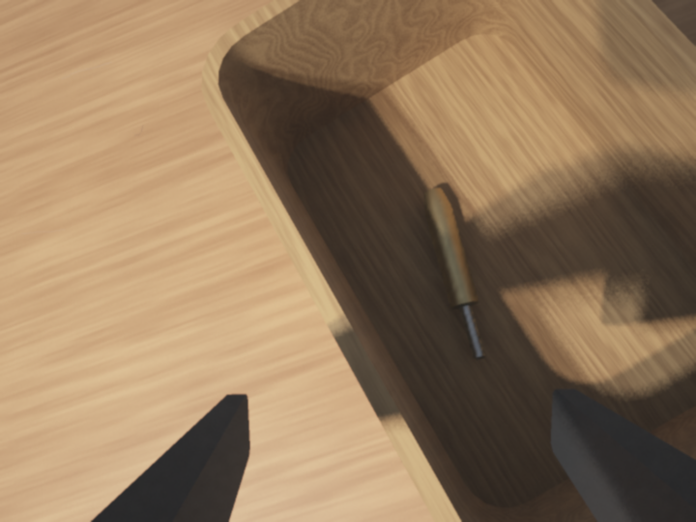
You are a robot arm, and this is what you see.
The spot at <83, 420> appears at a camera distance of 21.4 centimetres.
Measured in 3D, the distance from the spot at <101, 285> to the spot at <83, 420> is 5.2 centimetres.
The distance of the spot at <398, 331> from the spot at <652, 146> is about 9.6 centimetres.
From the camera's viewpoint, the closer of the spot at <652, 146> and the spot at <507, 43> is the spot at <652, 146>.
Out of the spot at <76, 337> and the spot at <673, 300>, closest to the camera is the spot at <673, 300>.
A string stretched from the spot at <76, 337> to the spot at <673, 300> would measure 21.4 centimetres.
